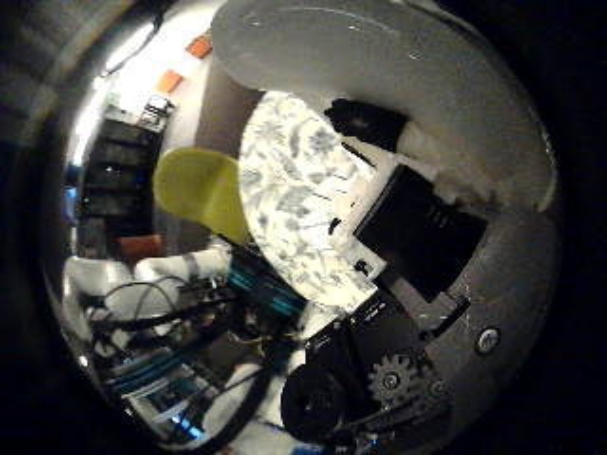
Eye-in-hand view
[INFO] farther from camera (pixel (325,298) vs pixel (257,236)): Pixel (257,236).
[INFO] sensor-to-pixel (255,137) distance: 39.8 centimeters.
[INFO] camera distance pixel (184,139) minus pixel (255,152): 136.1 centimeters.
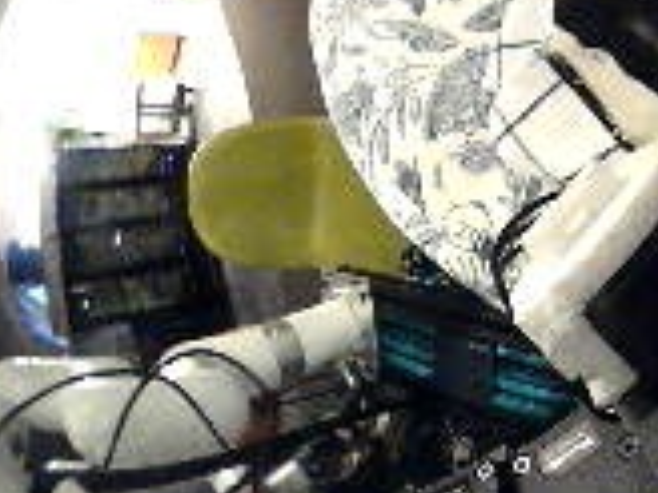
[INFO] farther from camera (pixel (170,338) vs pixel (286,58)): Pixel (170,338).
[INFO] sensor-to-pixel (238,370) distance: 36.4 centimeters.
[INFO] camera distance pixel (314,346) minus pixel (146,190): -288.8 centimeters.
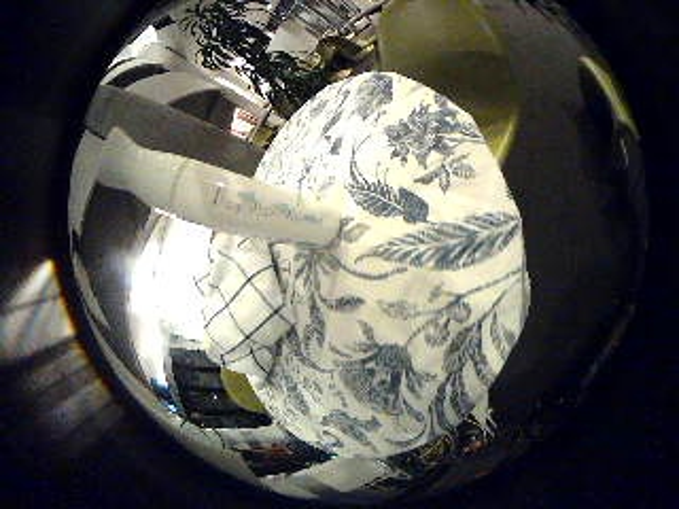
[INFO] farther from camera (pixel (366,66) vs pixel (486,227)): Pixel (366,66).
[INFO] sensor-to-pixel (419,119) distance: 14.3 centimeters.
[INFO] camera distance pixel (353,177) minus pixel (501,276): 11.0 centimeters.
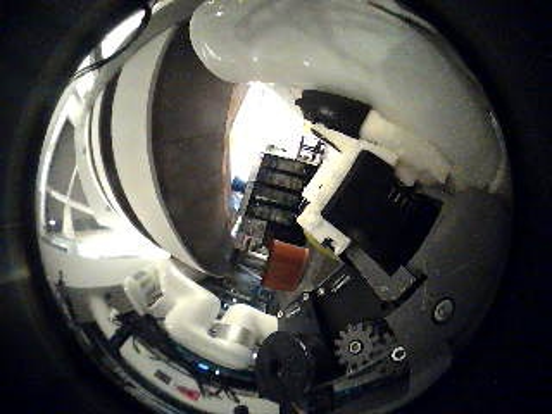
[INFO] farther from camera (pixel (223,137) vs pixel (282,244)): Pixel (282,244).
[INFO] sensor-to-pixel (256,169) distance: 339.0 centimeters.
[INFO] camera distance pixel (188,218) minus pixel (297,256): -55.7 centimeters.
